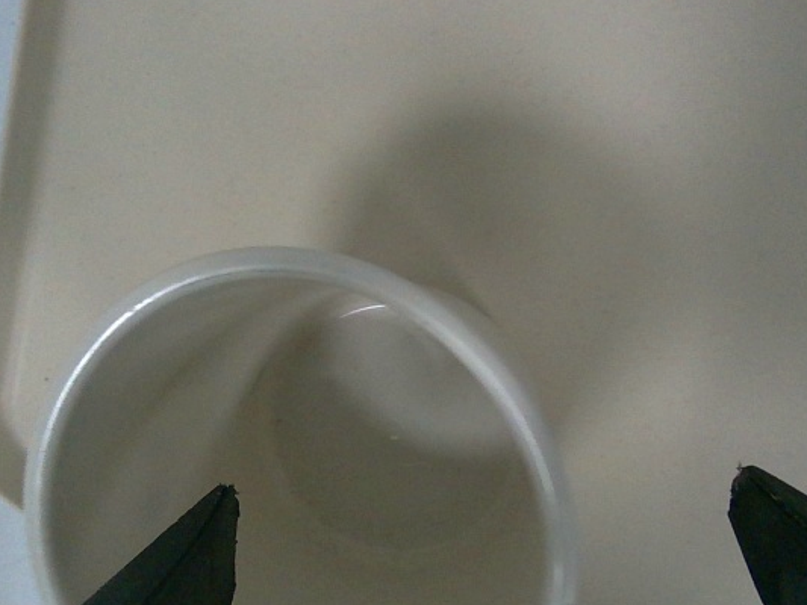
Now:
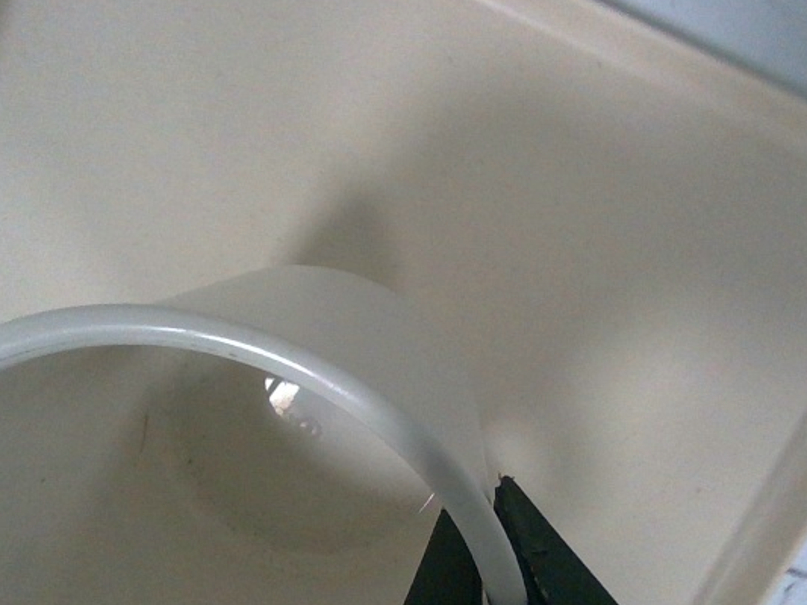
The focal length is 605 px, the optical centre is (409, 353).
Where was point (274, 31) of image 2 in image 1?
[311, 21]
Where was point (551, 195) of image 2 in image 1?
[644, 129]
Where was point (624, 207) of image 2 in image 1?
[734, 125]
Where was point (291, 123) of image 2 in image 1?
[343, 112]
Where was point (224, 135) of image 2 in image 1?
[276, 140]
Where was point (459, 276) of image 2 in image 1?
[553, 239]
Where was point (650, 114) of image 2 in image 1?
[746, 11]
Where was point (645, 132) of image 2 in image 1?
[744, 33]
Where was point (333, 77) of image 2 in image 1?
[380, 55]
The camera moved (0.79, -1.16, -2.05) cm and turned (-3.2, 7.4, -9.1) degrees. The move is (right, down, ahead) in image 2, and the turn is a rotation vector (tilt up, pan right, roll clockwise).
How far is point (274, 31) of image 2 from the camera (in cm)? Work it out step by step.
Same point in image 1: (311, 21)
Lens distortion: small
With the camera's turn undone = (311, 21) rotated by (3.2, -7.4, 9.1) degrees = (285, -52)
Parallax in y = -52 - 31 = -83 px
Pixels from centre = -52 - 353 = -405 px
Depth = (focal length * move down - pixels from centre * move ahead) / parallax = (605 * (-1.16) - (-405) * (-2.05)) / (-83) = (-701.8 - 830.25) / (-83) = -1532.05 / (-83) = 18.5 cm
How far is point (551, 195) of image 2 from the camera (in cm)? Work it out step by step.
Same point in image 1: (644, 129)
Lens distortion: small
With the camera's turn undone = (644, 129) rotated by (3.2, -7.4, 9.1) degrees = (596, 134)
Parallax in y = 134 - 195 = -61 px
Pixels from centre = 134 - 353 = -219 px
Depth = (focal length * move down - pixels from centre * move ahead) / parallax = (605 * (-1.16) - (-219) * (-2.05)) / (-61) = (-701.8 - 448.95) / (-61) = -1150.75 / (-61) = 18.9 cm
